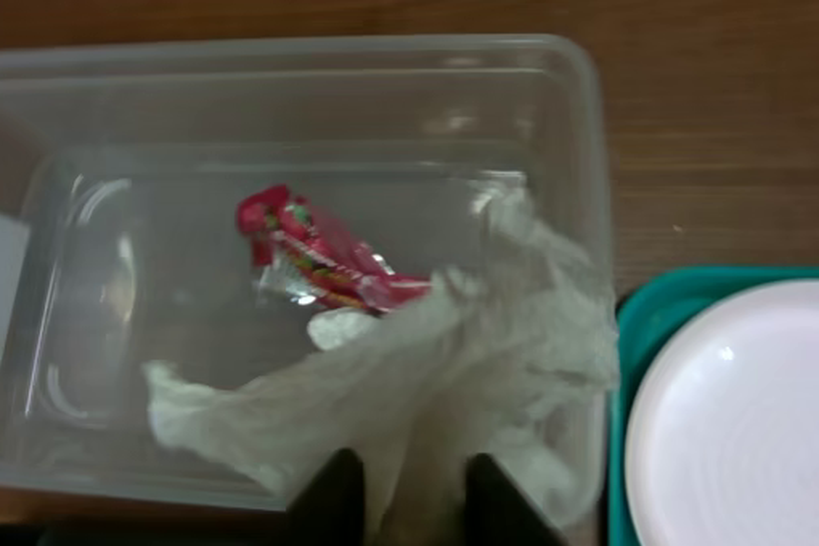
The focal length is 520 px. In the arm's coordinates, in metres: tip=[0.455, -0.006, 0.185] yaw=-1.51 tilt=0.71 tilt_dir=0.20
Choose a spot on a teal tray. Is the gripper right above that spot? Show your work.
Teal tray: at (683, 291)
Spot straight below the gripper: (454, 441)
Gap right in the image ~ 0.119 m
Gap up in the image ~ 0.077 m
Image right, in the arm's axes = (cos(yaw), sin(yaw)) = (cos(-1.51), sin(-1.51)) = (0.061, -0.998)
Image up, in the arm's axes = (-sin(yaw), cos(yaw)) = (0.998, 0.061)
Move = gap right * image right + gap up * image up = 0.119 * (0.061, -0.998) + 0.077 * (0.998, 0.061) = (0.084, -0.114) m
New position = tip + move = (0.455, -0.006) + (0.084, -0.114) = (0.539, -0.120) m
Distance to move = sqrt(0.084**2 + (-0.114)**2) = 0.142 m
Lined up (within 0.02 m)? 0.142 >= 0.02, so no
